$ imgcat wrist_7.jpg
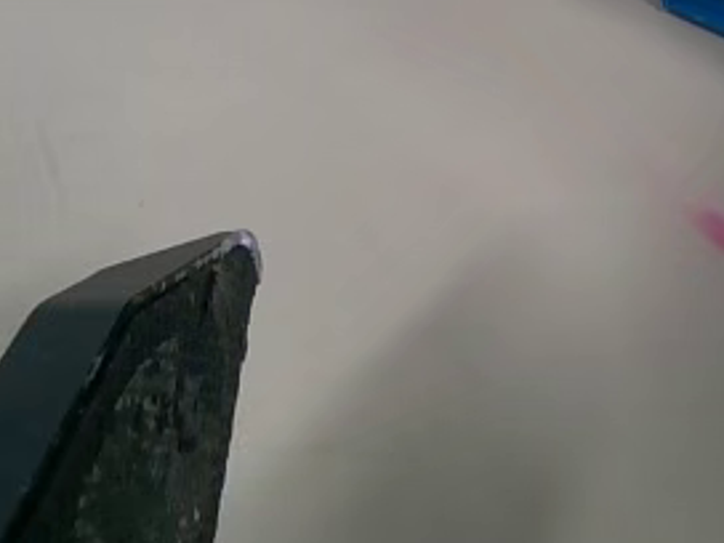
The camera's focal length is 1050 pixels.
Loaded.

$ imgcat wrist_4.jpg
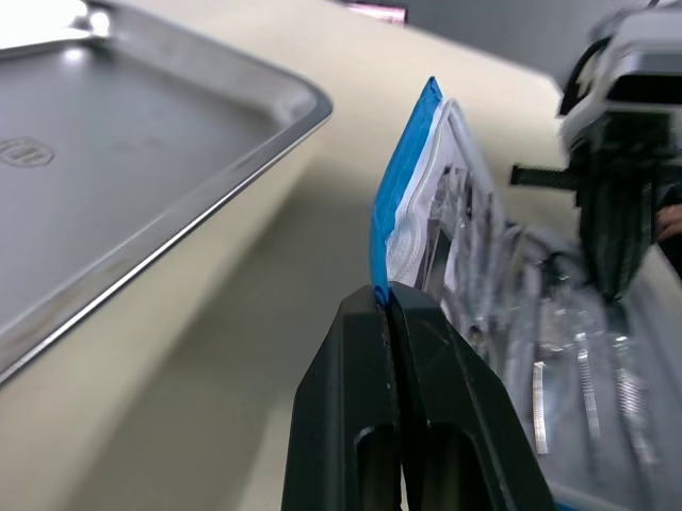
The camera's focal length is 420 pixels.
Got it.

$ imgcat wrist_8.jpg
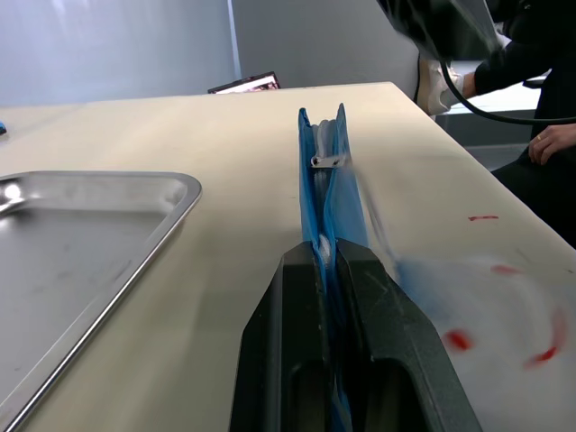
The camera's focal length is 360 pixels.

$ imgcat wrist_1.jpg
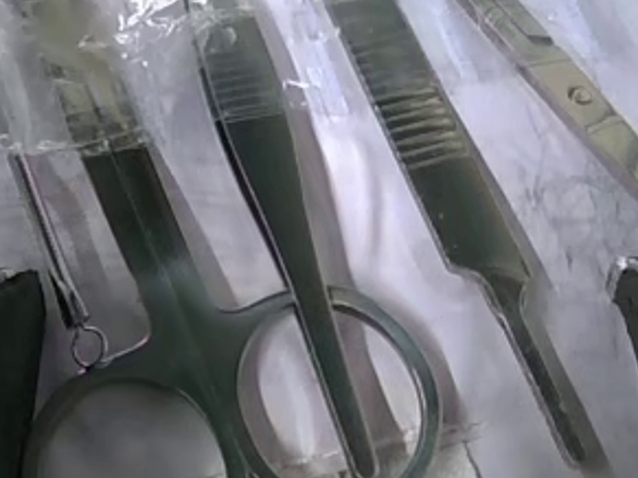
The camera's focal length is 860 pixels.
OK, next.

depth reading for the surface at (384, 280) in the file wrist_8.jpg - 7.2 cm
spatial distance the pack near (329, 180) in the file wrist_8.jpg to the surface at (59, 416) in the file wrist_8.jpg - 14.4 cm
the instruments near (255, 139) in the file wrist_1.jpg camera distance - 11.2 cm
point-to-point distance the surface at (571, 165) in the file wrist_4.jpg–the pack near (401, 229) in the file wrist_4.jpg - 18.3 cm
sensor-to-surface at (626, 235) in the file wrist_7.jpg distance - 17.8 cm
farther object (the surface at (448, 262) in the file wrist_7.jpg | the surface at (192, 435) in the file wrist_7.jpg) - the surface at (448, 262) in the file wrist_7.jpg
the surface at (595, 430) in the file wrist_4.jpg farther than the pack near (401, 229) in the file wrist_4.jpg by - 3.2 cm
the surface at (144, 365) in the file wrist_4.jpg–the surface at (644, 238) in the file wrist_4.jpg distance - 23.1 cm
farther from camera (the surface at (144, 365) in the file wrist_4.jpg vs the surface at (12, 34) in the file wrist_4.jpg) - the surface at (12, 34) in the file wrist_4.jpg
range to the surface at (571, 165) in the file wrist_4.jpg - 24.6 cm
